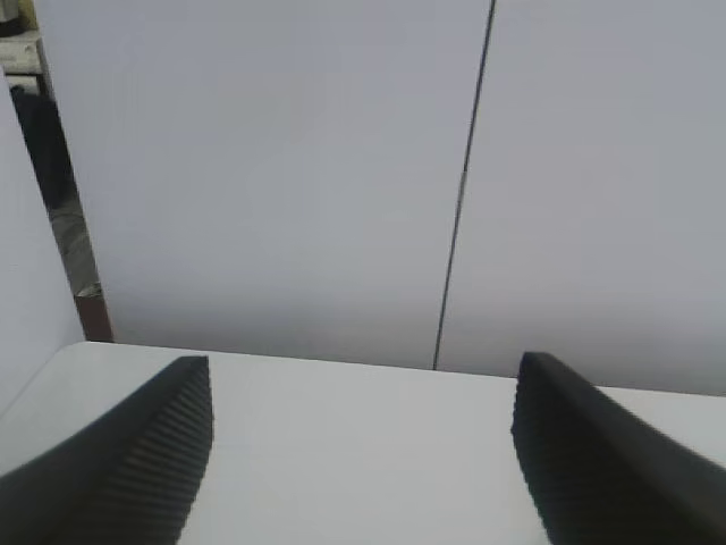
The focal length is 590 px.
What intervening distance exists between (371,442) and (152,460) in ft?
1.46

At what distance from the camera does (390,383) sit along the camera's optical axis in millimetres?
578

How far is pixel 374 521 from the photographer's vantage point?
0.45 m

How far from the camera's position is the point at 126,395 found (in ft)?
1.80

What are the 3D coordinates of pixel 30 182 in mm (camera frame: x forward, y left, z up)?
(546, 315, 70)

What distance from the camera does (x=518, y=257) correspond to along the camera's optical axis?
60.1cm

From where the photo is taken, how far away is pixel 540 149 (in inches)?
20.94

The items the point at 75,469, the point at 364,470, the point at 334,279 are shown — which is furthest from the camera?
the point at 334,279

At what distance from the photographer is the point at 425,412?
548mm

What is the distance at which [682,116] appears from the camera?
50.4cm

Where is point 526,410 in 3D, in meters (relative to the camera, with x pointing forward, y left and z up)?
(0.116, -0.031, -0.030)

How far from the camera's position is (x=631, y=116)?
0.51m

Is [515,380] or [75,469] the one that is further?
[515,380]

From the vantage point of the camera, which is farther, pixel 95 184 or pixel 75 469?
pixel 95 184

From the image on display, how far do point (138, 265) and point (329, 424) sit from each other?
0.935 feet

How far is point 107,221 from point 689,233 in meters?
0.58

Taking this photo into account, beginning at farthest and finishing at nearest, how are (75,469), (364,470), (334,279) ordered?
(334,279), (364,470), (75,469)

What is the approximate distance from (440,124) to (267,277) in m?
0.26

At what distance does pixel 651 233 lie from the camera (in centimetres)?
57.1

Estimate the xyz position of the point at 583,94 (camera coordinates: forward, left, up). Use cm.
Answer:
(50.0, -18.1, 13.8)

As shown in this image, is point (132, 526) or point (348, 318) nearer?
point (132, 526)

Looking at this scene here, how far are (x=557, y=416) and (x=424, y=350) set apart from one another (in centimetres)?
58.9

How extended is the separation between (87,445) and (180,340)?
25.76 inches
